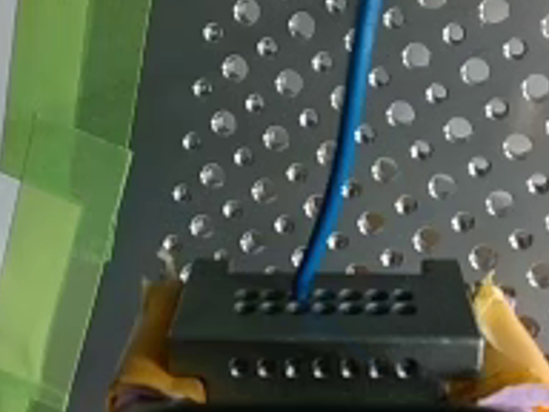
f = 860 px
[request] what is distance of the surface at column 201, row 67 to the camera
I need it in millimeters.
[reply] 302 mm.
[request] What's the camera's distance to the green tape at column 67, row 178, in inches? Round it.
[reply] I'd estimate 13 in.
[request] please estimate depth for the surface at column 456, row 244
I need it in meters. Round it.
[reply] Close to 0.29 m.
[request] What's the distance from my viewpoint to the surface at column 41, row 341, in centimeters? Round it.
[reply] About 35 cm from the camera.
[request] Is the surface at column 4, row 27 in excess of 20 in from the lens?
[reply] No.
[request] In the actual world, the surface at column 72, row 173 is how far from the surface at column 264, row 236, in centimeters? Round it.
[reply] It comes to 8 cm.
